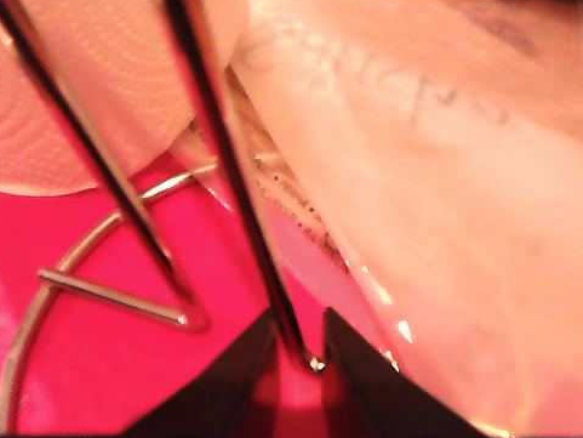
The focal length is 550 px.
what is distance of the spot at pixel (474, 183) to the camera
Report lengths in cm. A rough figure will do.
It's 17 cm away.

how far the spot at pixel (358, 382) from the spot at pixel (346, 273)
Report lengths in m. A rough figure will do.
roughly 0.06 m

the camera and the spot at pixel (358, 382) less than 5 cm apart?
nope

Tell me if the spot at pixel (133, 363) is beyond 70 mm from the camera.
yep

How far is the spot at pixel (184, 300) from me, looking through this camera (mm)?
It's roughly 156 mm from the lens.

